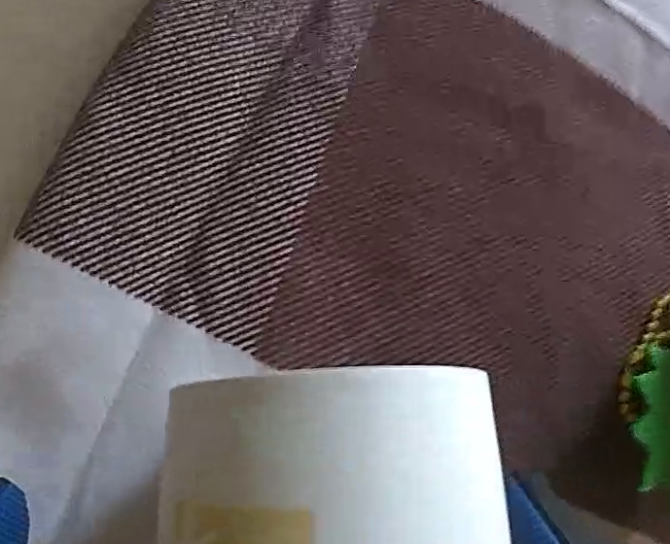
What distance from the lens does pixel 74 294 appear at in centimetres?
11.3

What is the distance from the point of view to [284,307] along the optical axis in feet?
0.405

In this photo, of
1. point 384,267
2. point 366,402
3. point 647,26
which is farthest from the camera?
point 647,26

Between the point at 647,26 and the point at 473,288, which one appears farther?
the point at 647,26

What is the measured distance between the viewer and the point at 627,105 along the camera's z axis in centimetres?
14.8

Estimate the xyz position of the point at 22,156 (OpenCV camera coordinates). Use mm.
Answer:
(-68, -26, 117)

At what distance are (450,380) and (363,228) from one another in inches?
1.98

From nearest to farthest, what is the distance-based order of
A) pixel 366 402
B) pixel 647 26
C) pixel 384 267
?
1. pixel 366 402
2. pixel 384 267
3. pixel 647 26

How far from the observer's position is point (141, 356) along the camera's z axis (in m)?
0.116

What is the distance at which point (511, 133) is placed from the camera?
0.139m

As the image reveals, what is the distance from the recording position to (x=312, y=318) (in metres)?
0.124

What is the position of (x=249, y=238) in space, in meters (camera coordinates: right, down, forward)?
(-0.018, -0.007, 0.123)

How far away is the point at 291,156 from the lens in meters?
0.127

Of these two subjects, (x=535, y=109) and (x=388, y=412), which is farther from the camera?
(x=535, y=109)

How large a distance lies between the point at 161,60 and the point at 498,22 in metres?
0.085

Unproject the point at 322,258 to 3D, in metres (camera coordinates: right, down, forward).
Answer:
(-0.003, -0.003, 0.126)

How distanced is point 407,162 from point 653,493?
0.106 m

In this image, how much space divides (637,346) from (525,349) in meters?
0.034

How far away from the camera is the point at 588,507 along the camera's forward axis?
13.0 cm

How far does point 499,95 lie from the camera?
0.140 meters

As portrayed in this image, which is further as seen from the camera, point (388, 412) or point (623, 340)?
point (623, 340)

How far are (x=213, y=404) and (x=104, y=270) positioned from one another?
0.047 m
